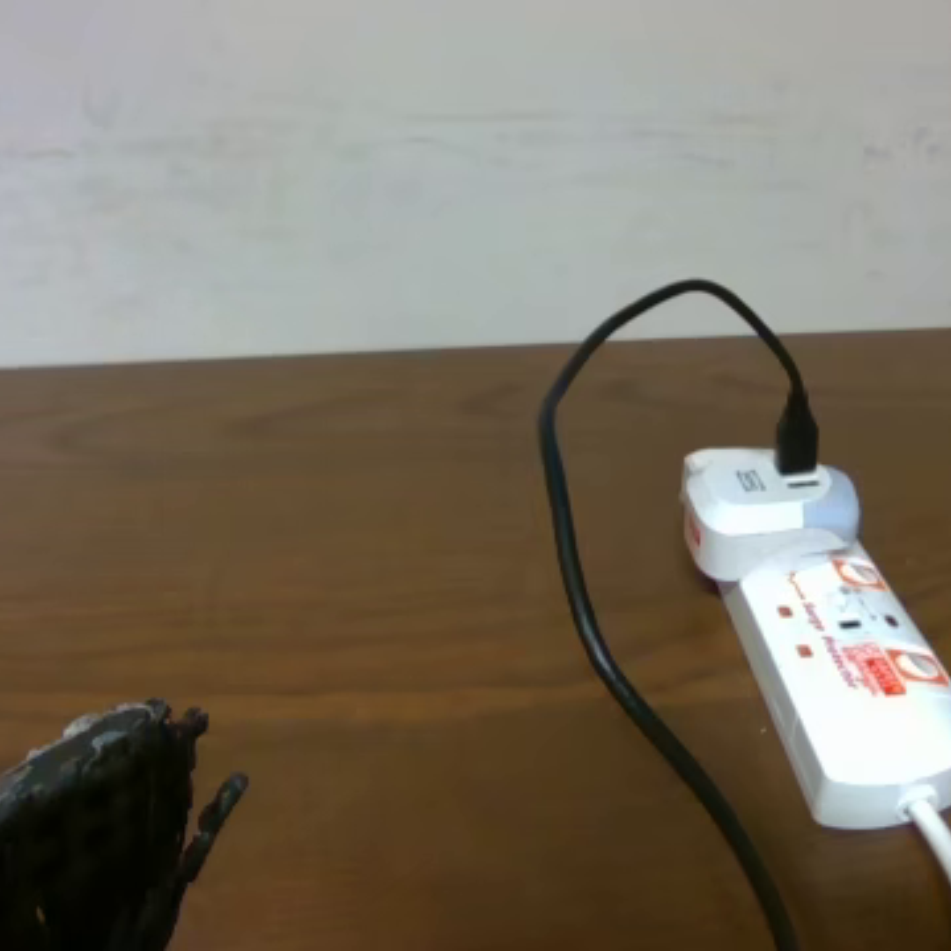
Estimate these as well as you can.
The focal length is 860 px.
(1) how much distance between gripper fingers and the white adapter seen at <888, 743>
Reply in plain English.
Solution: Measured from the fingertips, the white adapter seen at <888, 743> is 207mm away.
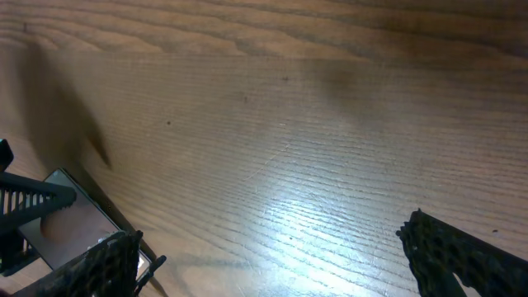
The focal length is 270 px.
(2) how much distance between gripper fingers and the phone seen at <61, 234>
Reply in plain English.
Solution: Measured from the fingertips, the phone seen at <61, 234> is 324mm away.
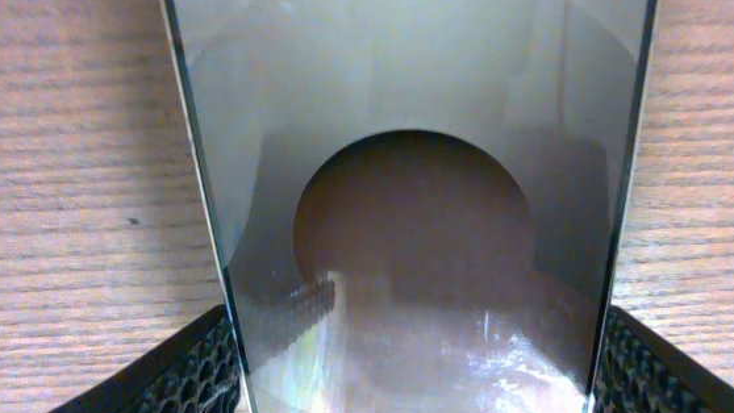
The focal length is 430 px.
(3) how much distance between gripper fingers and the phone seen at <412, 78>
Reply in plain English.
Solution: Measured from the fingertips, the phone seen at <412, 78> is 56mm away.
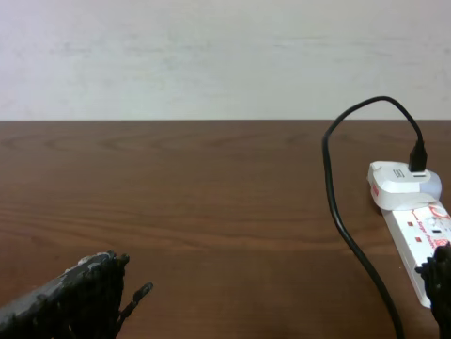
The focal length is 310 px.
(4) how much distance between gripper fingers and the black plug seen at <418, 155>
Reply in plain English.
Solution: Measured from the fingertips, the black plug seen at <418, 155> is 289mm away.
